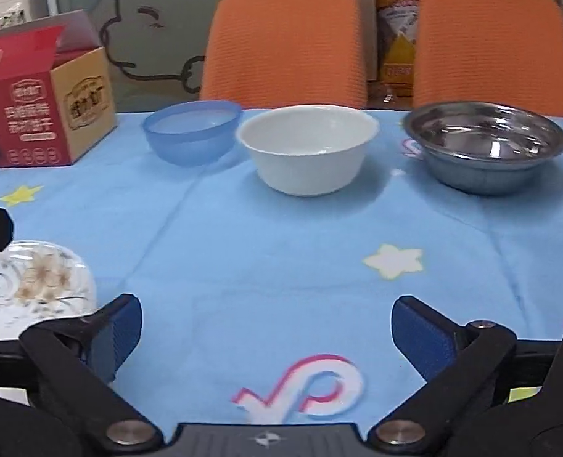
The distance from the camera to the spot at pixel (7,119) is 44.2 centimeters.
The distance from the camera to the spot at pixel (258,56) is 93.4 centimeters.
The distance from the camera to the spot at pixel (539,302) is 23.6 centimeters.
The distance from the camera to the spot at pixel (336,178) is 34.7 centimeters.
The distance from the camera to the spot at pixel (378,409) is 19.5 centimeters.
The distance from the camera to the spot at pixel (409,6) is 114.5 centimeters.
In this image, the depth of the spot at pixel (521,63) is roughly 82.9 centimeters.
